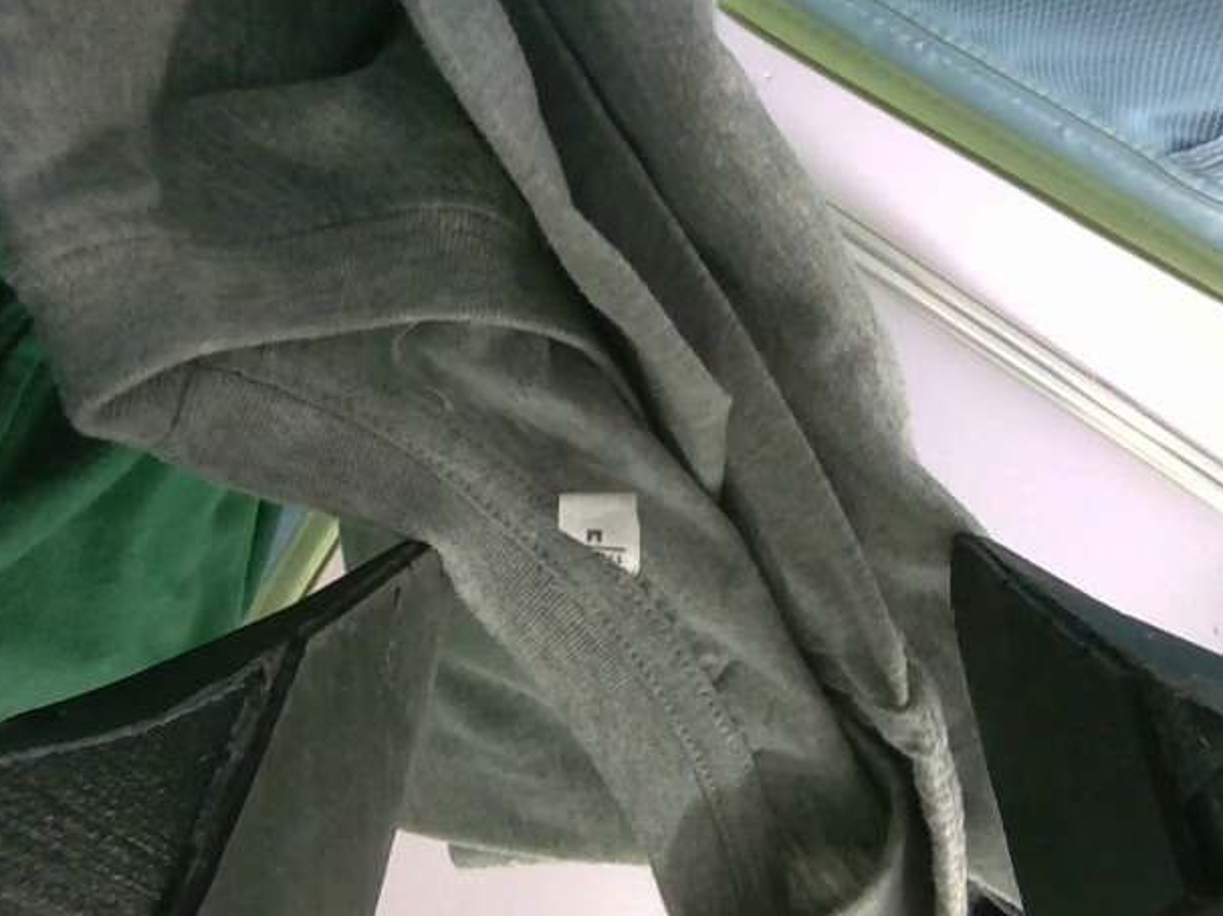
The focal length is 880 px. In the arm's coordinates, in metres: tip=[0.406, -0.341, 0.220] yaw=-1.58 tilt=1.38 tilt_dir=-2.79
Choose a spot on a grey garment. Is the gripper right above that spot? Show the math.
Grey garment: pixel (420, 261)
Where the gripper would land: (10, 217)
Error right in the picture ≈ 0.027 m
Error up in the picture ≈ 0.009 m (measured parallel to the ground, though from here the point appears below the landing spot)
Picture right, in the arm's axes = (cos(yaw), sin(yaw)) = (cos(-1.58), sin(-1.58)) = (-0.009, -1.000)
Picture up, in the arm's axes = (-sin(yaw), cos(yaw)) = (1.000, -0.009)
Move = error right · picture right + error up · picture up = 0.027 · (-0.009, -1.000) + 0.009 · (1.000, -0.009) = (0.009, -0.027) m
Goal = tip + move = (0.406, -0.341) + (0.009, -0.027) = (0.415, -0.368) m
Length of the move = √(0.009² + (-0.027)²) = 0.028 m
Lined up (within 0.02 m)? 0.028 ≥ 0.02, so no
